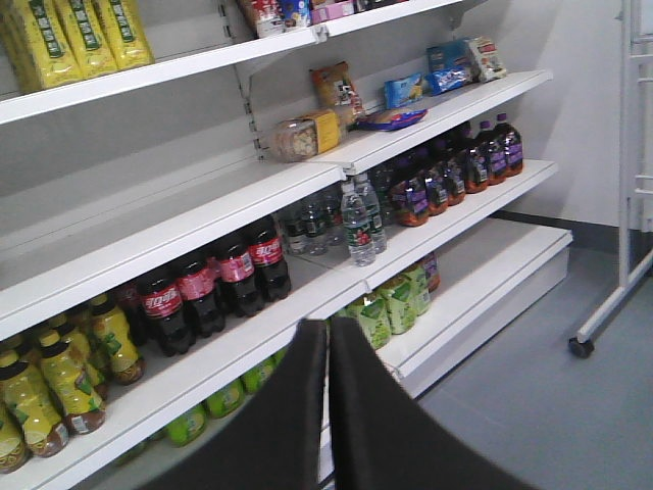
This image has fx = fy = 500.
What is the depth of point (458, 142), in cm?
155.8
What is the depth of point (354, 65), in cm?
154.8
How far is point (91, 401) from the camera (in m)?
0.92
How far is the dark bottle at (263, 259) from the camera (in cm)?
117.7
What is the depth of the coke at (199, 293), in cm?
104.5
